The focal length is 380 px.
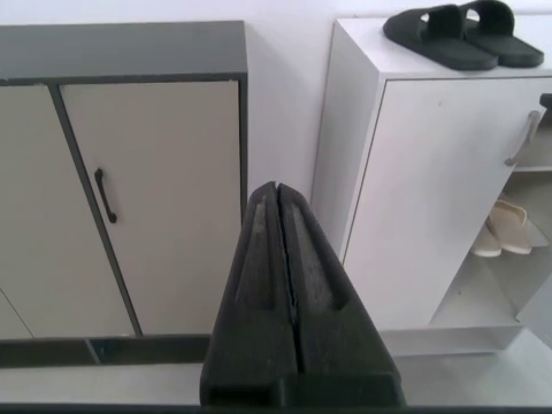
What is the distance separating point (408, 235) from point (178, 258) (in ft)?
1.41

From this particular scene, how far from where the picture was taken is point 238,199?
61.8cm

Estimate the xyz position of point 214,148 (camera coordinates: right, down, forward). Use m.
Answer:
(-0.092, -0.085, 0.555)

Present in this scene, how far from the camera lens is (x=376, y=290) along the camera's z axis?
83.2 centimetres

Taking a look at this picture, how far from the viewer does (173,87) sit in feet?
1.62

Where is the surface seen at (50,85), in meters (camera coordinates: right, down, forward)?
(-0.299, -0.161, 0.480)

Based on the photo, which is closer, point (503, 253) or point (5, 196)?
point (5, 196)

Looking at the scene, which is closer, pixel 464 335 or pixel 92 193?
pixel 92 193

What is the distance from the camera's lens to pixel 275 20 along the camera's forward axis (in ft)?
2.39

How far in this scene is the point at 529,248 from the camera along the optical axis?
849 mm

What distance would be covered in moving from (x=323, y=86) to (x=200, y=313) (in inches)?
21.85

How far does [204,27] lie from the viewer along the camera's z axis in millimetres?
676

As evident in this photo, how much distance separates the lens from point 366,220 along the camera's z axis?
2.259 feet

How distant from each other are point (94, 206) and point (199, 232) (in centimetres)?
17.9

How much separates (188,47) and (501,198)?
0.85 m

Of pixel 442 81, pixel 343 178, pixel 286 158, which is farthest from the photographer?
pixel 286 158

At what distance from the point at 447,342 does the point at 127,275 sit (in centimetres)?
86.1

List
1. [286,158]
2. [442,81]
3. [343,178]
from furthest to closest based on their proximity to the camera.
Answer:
[286,158]
[343,178]
[442,81]

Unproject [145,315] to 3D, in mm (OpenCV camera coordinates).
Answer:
(-288, 239, 810)

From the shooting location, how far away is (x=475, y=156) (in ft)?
2.06

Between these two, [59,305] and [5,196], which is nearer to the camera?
[5,196]

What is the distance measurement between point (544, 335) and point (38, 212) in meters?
1.10

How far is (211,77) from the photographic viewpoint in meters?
0.49
